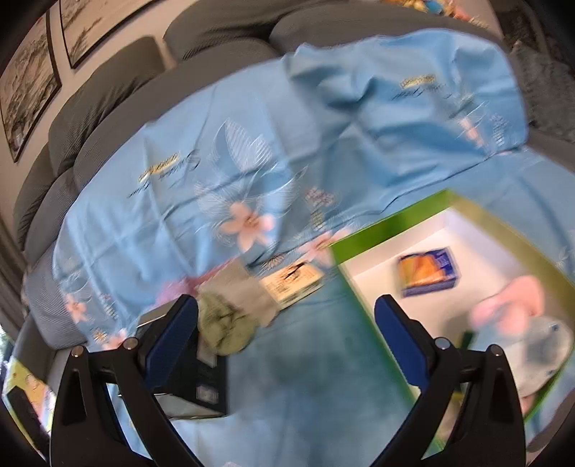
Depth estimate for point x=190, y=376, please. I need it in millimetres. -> It's about 176 millimetres away.
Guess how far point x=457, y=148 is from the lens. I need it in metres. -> Its depth is about 0.343 metres.
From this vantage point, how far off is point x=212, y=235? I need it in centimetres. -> Point x=212, y=235 sits about 35.6 centimetres away.
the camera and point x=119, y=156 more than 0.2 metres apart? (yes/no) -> yes
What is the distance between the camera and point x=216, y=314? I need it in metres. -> Maybe 0.252 metres.
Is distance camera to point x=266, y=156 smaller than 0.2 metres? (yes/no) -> no
